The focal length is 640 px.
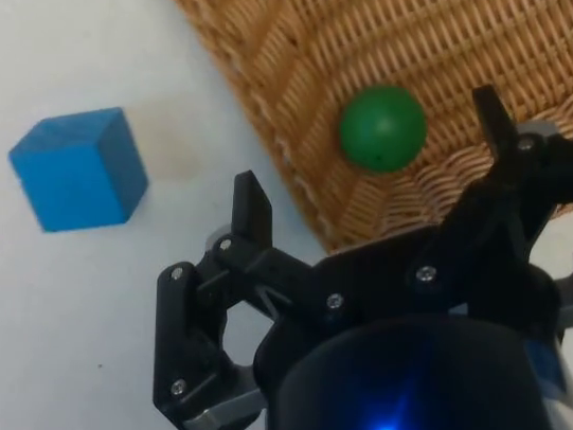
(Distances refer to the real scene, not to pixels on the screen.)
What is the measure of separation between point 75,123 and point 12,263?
0.423 feet

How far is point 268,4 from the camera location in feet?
1.02

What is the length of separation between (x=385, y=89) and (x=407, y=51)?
0.073ft

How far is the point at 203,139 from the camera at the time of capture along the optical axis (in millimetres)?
379

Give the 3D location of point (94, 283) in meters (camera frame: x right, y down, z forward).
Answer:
(-0.130, 0.047, 0.439)

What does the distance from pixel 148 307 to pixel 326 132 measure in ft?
0.63

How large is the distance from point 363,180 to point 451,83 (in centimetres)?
6.9

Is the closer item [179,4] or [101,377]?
[179,4]

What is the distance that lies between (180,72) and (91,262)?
14.9 centimetres

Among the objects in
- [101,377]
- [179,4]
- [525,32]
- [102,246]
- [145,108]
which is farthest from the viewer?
[101,377]

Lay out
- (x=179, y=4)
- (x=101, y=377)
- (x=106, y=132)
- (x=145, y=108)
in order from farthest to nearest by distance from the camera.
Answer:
(x=101, y=377) > (x=145, y=108) > (x=106, y=132) > (x=179, y=4)

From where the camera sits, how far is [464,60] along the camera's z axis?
33.2 cm

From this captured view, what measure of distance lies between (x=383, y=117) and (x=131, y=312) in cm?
23.4

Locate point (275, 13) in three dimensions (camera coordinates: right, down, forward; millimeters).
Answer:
(-5, -98, 317)

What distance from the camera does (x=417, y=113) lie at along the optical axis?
330 millimetres

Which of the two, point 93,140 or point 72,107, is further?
point 72,107

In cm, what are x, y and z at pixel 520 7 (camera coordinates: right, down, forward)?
(11.4, -10.1, 32.0)

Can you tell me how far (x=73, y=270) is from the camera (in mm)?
434

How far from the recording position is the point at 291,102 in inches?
12.52

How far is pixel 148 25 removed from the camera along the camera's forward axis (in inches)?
13.70

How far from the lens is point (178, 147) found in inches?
15.09

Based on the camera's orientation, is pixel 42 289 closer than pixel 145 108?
No

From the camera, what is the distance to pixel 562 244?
1.310 feet
